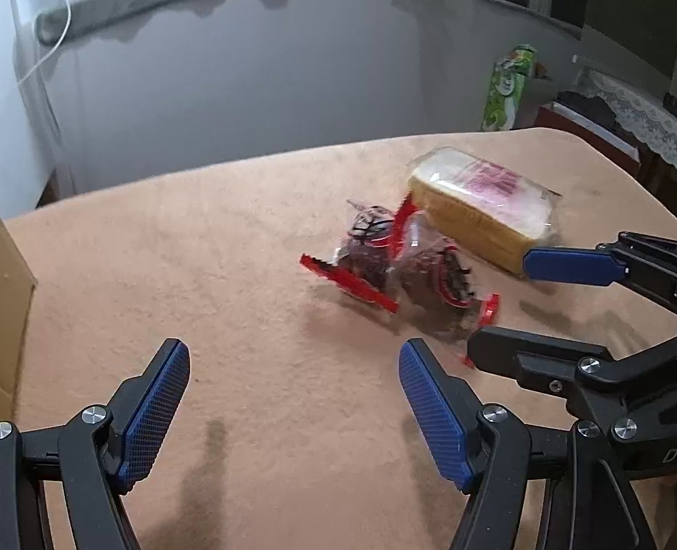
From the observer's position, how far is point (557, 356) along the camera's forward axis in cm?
9.8

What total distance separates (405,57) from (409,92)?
0.302ft

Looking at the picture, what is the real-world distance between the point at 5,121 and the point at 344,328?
1.958ft

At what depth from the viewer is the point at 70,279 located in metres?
0.180

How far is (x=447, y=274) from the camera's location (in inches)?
6.54

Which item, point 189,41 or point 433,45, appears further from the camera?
point 433,45

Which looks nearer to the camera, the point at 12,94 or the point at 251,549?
the point at 251,549

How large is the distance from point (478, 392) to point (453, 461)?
0.095 metres

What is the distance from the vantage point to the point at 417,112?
0.808m

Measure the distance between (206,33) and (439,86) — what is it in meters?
0.575

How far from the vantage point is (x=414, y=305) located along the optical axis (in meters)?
0.194

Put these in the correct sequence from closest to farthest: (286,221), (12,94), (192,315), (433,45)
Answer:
(192,315) → (286,221) → (12,94) → (433,45)

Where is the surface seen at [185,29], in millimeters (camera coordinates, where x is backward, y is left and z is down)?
(-472, 262, -439)

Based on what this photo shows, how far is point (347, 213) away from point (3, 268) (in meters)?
0.230

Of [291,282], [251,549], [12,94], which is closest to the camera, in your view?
[251,549]

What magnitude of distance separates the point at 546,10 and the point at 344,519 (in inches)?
98.92

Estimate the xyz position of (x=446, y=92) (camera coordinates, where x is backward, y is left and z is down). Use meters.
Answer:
(-0.800, -0.295, -0.465)

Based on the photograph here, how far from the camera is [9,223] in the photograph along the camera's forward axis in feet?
0.681

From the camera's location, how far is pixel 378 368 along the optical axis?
16.6 cm

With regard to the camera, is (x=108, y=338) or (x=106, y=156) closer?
(x=108, y=338)

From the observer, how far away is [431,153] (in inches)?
10.09

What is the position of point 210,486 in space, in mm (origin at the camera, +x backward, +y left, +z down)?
(-117, 49, 88)

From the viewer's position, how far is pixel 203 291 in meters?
0.188
